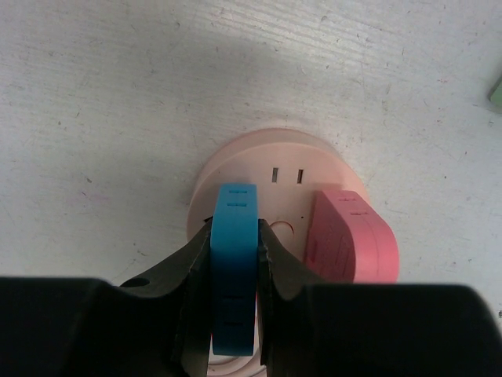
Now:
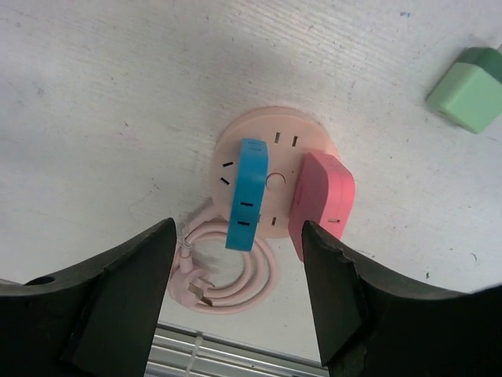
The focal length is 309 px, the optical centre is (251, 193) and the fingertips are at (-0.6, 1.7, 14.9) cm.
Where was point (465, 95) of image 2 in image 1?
out of view
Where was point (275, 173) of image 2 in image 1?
[279, 222]
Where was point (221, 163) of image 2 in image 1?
[203, 218]
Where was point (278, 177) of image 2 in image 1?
[283, 226]
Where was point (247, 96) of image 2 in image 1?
[246, 123]
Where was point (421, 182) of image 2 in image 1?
[487, 203]
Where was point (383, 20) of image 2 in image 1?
out of view
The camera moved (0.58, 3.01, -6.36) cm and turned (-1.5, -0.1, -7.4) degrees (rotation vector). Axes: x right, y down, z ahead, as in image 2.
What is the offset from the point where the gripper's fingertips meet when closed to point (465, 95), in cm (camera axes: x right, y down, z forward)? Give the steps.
In image 1: out of view, so can't triangulate
Estimated depth ≈ 20.5 cm
Right of the camera ≈ 14.5 cm
Down from the camera ≈ -6.6 cm
From the fingertips = (right, down, depth) − fingertips = (14.5, -6.6, 20.5) − (-0.6, 1.7, 14.9) = (15.1, -8.3, 5.6) cm
Would the fingertips close on that exact spot? no
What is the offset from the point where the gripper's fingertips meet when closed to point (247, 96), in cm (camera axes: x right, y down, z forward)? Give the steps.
In image 1: (246, 123)
Lens distortion: small
Corrected for the turn = (246, 123) rotated by (1.5, 0.1, 7.4) degrees = (256, 114)
Parallax in y = 114 − 96 = 18 px
Pixels from centre = 114 − 193 = -79 px
Depth = (focal length × move down − pixels from centre × move ahead) ÷ parallax = (309 × 3.01 − (-79) × (-6.36)) ÷ 18 = (930.09 − 502.44) ÷ 18 = 427.65 ÷ 18 = 23.8 cm
Right of the camera = (x − centre x) × depth ÷ focal length = (247 − 251) × 23.8 ÷ 309 = -0.3 cm
Down from the camera = (y − centre y) × depth ÷ focal length = (96 − 193) × 23.8 ÷ 309 = -7.5 cm
From the fingertips = (right, down, depth) − fingertips = (-0.3, -7.5, 23.8) − (-0.6, 1.7, 14.9) = (0.3, -9.2, 8.9) cm
Would the fingertips close on that exact spot? no
